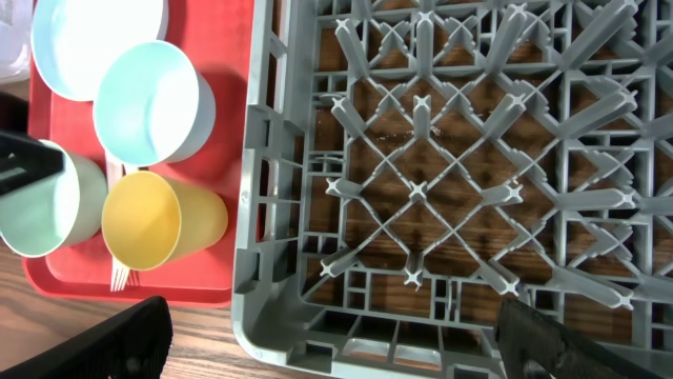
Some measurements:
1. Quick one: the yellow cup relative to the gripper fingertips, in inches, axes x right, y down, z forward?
(-6.2, -0.4, 8.8)
